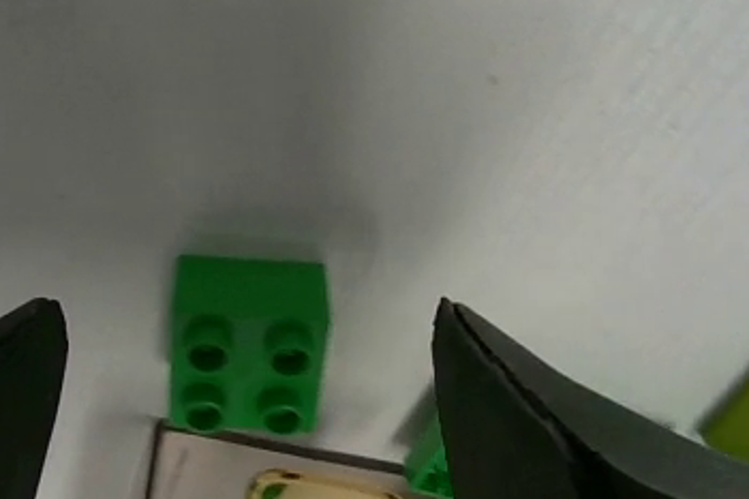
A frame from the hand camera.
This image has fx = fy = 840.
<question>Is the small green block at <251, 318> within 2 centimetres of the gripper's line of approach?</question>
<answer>yes</answer>
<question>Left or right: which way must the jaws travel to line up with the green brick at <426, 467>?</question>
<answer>Pretty sure it's right.</answer>
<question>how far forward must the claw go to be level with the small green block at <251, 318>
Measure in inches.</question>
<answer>Around 0.2 inches forward.</answer>
